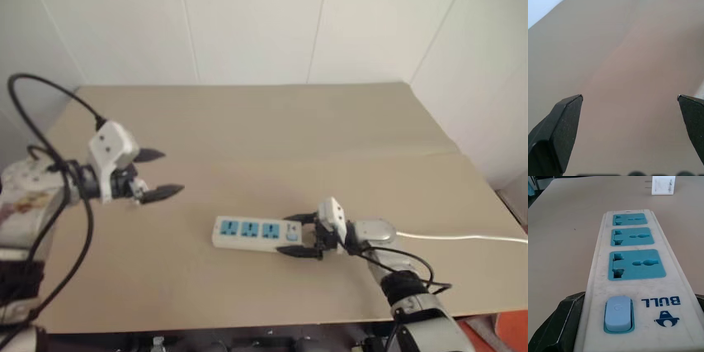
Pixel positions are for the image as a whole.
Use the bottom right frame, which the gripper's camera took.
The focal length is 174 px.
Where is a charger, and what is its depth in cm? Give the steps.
Position in the image: (663, 185)
Endpoints: (652, 185), (674, 185)
Size in pixels = 674 − 652 = 22 px
Physical size ≈ 4.5 cm
Depth = focal length × physical size ÷ size in pixels = 174 × 4.5 ÷ 22 = 35.6 cm
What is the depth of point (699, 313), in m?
0.075
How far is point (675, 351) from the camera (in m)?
0.064
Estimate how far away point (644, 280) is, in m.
0.093
